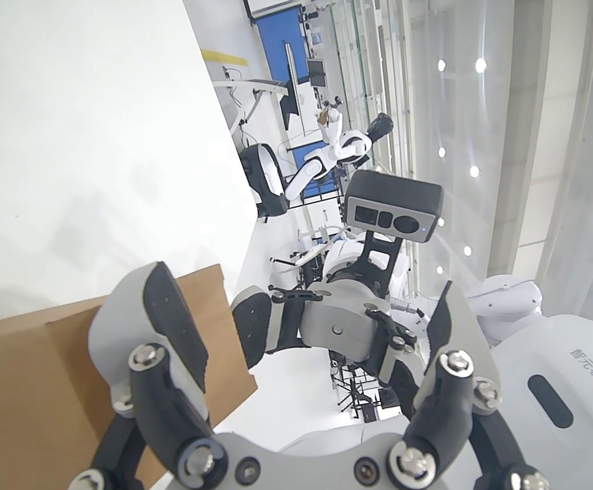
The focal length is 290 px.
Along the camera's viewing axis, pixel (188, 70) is 50 centimeters out.
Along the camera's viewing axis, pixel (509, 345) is 39 centimeters out.
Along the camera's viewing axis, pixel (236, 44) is 374 centimeters out.
